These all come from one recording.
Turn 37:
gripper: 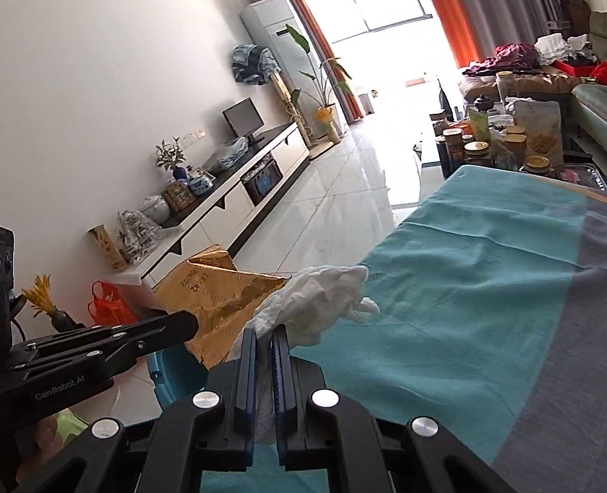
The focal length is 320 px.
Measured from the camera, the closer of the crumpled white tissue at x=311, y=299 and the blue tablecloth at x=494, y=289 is the crumpled white tissue.
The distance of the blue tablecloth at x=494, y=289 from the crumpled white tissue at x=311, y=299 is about 0.164 metres.
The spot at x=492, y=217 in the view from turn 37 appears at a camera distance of 0.273 metres.
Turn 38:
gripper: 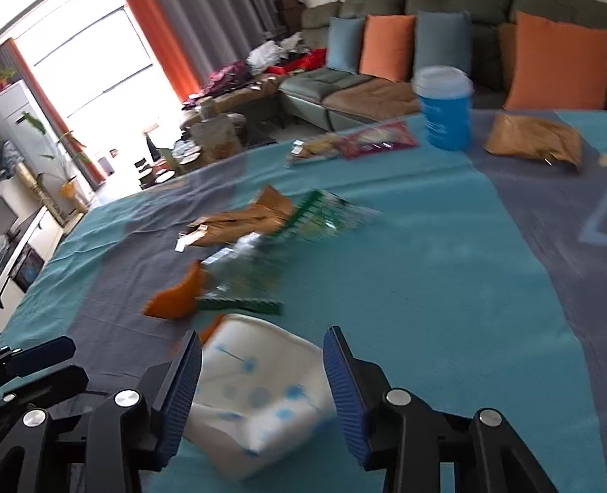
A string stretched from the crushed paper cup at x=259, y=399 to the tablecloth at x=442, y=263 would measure 0.138 metres.
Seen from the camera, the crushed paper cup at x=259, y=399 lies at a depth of 0.139 metres.
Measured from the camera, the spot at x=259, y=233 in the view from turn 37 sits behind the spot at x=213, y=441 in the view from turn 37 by 2.111 metres.
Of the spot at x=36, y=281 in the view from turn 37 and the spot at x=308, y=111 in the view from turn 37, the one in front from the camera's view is the spot at x=36, y=281 in the view from turn 37.
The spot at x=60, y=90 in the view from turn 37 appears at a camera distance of 1.360 metres.
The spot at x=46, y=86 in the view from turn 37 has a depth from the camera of 1.283 metres.
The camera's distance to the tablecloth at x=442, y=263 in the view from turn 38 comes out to 0.195 metres.
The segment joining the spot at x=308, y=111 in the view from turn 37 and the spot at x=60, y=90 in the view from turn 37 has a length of 2.372 metres.
